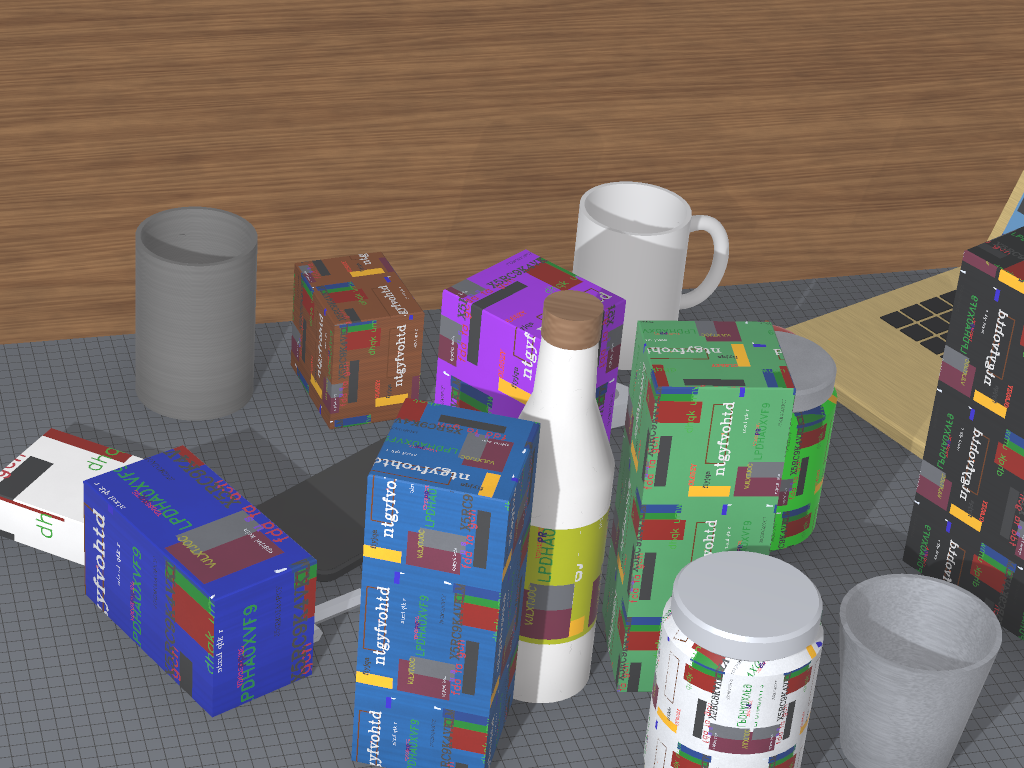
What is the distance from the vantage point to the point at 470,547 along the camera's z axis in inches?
48.28

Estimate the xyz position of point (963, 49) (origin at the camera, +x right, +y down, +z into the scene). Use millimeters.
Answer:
(702, -520, 3957)

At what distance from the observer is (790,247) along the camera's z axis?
3375 millimetres

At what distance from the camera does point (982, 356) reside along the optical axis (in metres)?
1.402

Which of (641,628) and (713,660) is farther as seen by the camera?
(641,628)

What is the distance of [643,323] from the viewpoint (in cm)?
132.4

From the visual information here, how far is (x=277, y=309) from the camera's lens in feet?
10.295

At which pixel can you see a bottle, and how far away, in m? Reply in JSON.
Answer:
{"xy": [565, 504], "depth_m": 1.296}

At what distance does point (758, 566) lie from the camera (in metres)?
1.284

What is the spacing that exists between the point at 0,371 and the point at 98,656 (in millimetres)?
293

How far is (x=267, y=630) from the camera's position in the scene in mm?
1329

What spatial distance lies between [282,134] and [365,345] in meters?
2.027

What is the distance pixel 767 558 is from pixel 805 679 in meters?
0.067

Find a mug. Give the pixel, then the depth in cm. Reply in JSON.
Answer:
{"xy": [643, 252], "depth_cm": 161.1}

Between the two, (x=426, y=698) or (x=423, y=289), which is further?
(x=423, y=289)

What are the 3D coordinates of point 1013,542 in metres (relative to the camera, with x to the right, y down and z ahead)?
(0.281, 0.089, 1.427)

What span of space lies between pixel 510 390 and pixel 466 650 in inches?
6.38

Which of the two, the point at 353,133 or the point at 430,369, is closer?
the point at 430,369

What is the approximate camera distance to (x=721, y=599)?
4.129ft
